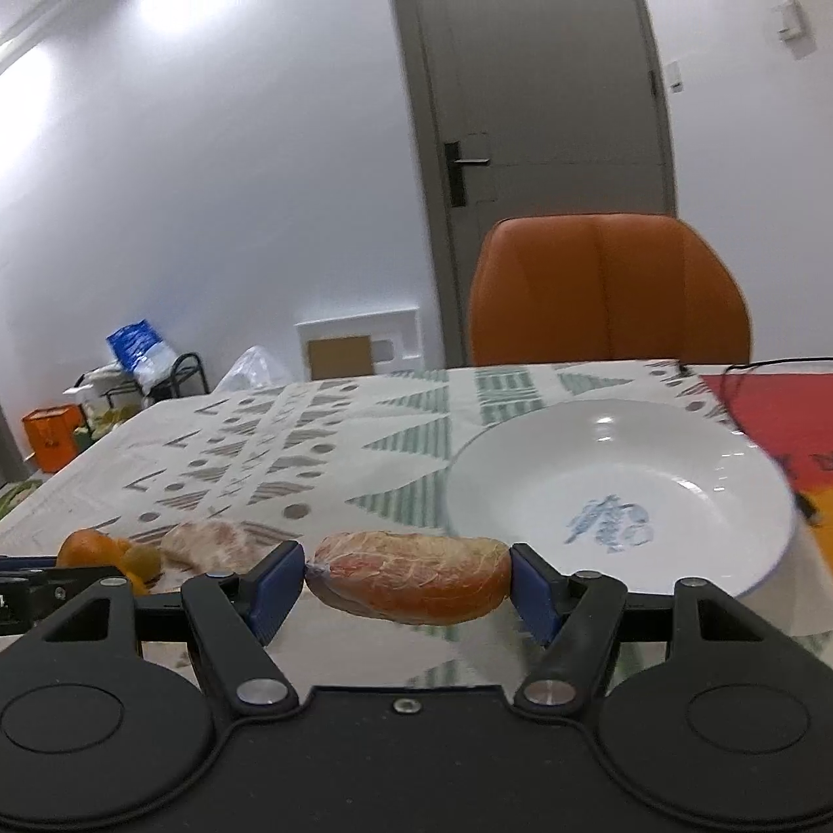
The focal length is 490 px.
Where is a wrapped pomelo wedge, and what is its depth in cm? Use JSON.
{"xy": [410, 578], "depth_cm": 11.9}
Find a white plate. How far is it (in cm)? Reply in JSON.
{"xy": [722, 453], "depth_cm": 27.3}
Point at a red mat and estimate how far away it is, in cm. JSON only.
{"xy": [820, 421], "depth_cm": 34.2}
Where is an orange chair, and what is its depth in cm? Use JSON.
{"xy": [610, 289], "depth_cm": 73.6}
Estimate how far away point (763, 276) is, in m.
0.95
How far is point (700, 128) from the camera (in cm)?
106.3
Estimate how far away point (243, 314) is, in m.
1.82
